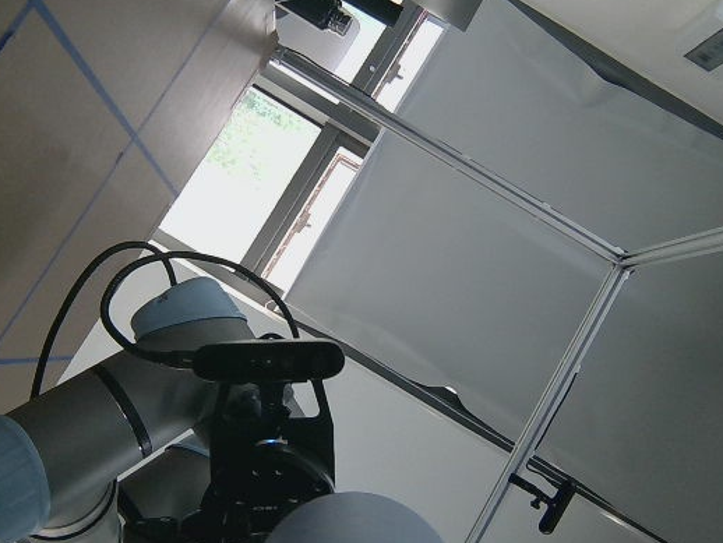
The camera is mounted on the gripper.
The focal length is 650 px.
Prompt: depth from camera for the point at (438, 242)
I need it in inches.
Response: About 103.4in.

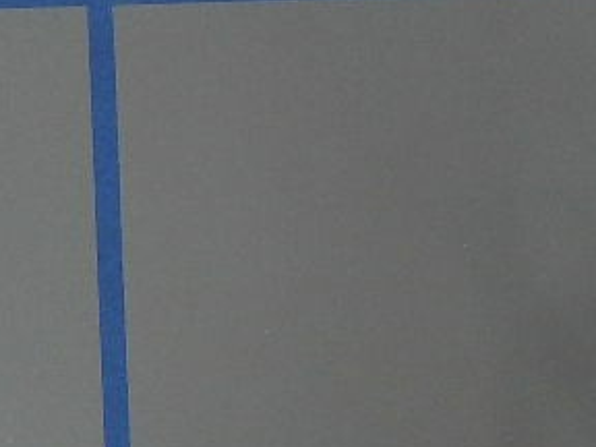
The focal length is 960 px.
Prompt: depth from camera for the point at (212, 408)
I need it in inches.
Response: About 14.8in.

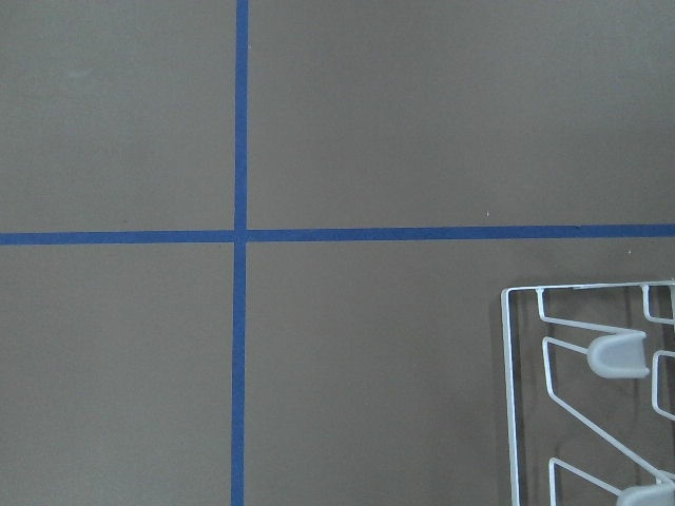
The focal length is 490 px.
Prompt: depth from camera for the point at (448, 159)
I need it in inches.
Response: About 15.6in.

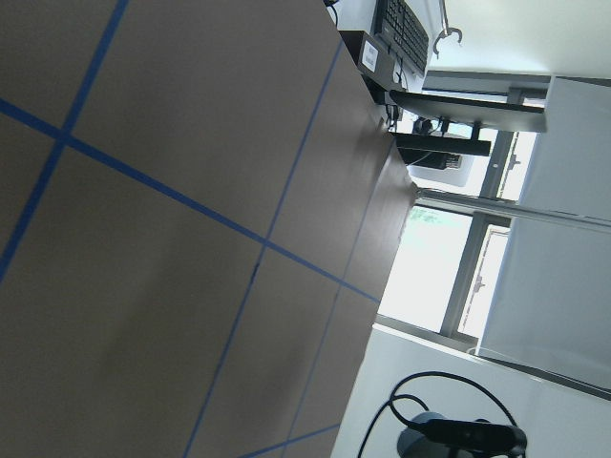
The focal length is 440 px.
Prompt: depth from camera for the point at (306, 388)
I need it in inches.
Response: About 40.5in.

